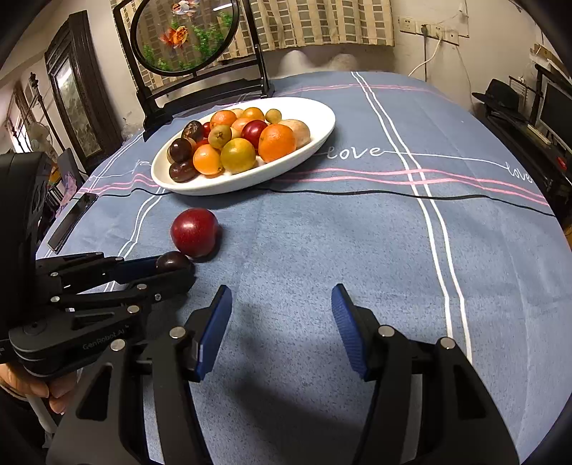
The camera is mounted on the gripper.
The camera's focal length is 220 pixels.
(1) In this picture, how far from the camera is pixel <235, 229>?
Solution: about 19.2 cm
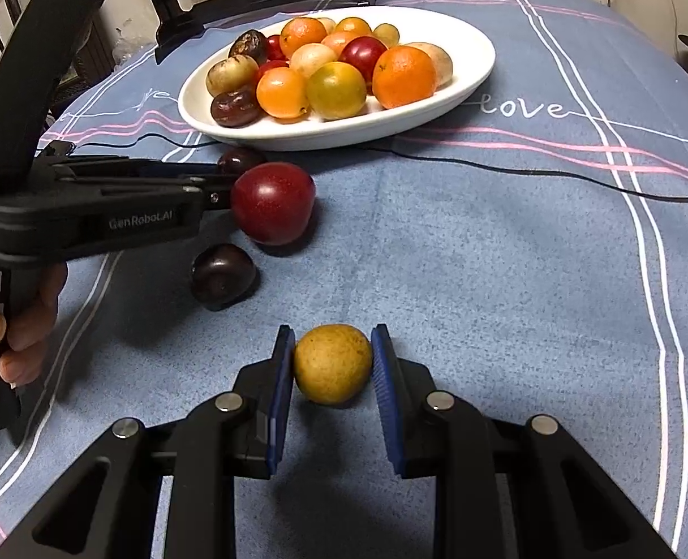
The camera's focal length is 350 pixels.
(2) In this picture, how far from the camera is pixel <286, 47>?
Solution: about 25.8 cm
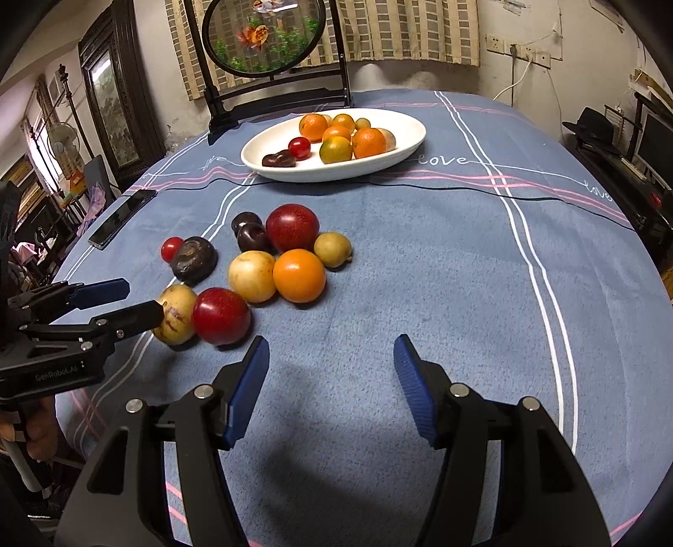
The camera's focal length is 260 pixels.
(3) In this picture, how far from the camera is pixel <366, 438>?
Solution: about 11.1 cm
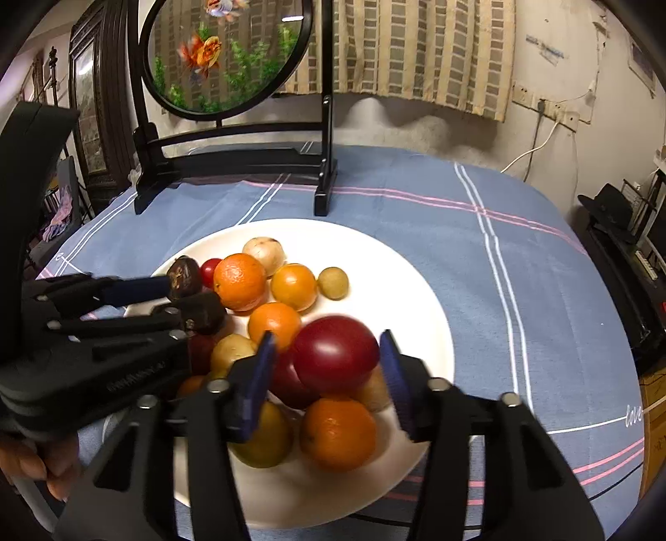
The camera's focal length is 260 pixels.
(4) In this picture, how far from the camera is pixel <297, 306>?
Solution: about 19.1 cm
